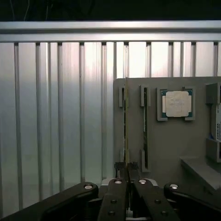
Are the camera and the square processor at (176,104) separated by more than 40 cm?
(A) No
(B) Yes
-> (A) No
